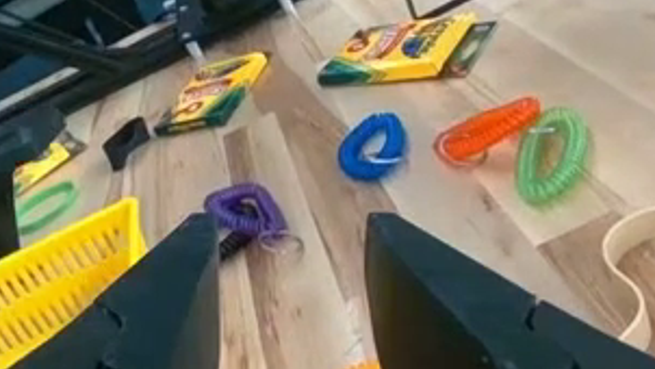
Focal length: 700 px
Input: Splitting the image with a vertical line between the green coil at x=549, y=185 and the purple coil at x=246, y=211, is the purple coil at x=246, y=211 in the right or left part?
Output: left
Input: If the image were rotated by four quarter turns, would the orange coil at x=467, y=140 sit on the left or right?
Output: right
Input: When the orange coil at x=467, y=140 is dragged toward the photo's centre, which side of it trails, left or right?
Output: right
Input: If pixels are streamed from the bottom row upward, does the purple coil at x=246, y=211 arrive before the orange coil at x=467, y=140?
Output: yes
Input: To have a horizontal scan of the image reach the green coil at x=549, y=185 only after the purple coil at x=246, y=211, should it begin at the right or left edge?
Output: left
